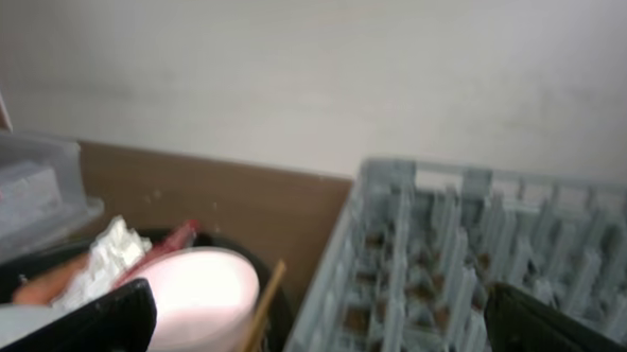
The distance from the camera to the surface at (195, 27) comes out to 65 centimeters.
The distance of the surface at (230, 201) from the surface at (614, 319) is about 48 centimeters.
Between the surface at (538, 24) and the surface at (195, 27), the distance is 57 centimeters.
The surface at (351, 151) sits 64 centimeters from the camera.
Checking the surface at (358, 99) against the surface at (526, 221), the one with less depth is the surface at (526, 221).
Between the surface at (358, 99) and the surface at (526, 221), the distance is 32 centimeters.
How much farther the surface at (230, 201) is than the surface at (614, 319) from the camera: 32 centimeters.
